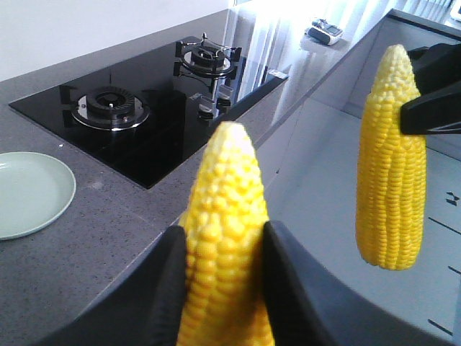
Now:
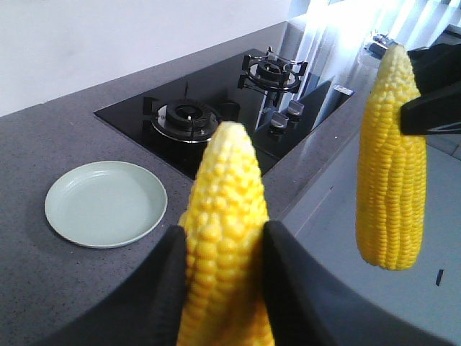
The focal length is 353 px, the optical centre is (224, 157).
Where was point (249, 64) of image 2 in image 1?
[182, 51]
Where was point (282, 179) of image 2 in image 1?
hidden
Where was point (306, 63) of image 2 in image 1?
[240, 49]
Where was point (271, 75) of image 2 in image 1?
[204, 61]
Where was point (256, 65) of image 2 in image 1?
[190, 52]
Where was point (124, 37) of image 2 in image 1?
[43, 26]
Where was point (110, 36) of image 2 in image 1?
[26, 25]
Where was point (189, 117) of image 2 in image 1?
[110, 105]
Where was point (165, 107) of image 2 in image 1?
[85, 95]
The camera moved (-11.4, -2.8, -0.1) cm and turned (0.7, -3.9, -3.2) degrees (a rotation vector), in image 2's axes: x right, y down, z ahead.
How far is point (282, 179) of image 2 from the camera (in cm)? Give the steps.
Match in image 1: hidden, so can't triangulate
Depth by eye: about 76.3 cm
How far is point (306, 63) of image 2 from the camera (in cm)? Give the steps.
Match in image 1: (240, 49)
Lens distortion: small
Corrected for the turn = (240, 49) rotated by (-0.7, 3.9, 3.2) degrees = (270, 55)
Disparity in x = 270 - 306 = -36 px
Pixels from centre = 270 - 224 = 46 px
Depth = (focal length * move right - pixels from centre * move ahead) / disparity = (353 * (-11.4) - 46 * (-0.1)) / (-36) = (-4024.2 - (-4.6)) / (-36) = -4019.6 / (-36) = 111.7 cm
